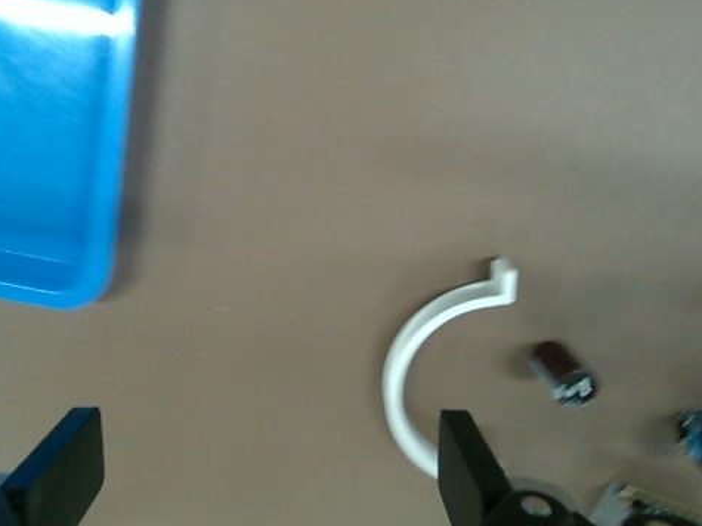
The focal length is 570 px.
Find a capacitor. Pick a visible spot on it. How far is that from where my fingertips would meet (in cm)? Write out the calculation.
Where the fingertips would meet: at (270, 441), depth ~ 16.4 cm
Capacitor: at (572, 384), depth ~ 38.9 cm
Ahead = object depth - fingertip depth = 38.9 - 16.4 = 22.5 cm
Right of the fingertips ~ 19.2 cm
Down from the fingertips ~ 4.7 cm
Total distance = sqrt(ahead**2 + right**2 + down**2) = sqrt(22.5**2 + 19.2**2 + 4.7**2) = 29.9 cm
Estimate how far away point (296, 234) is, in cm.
41.5
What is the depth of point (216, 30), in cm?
38.1
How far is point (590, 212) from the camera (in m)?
0.406
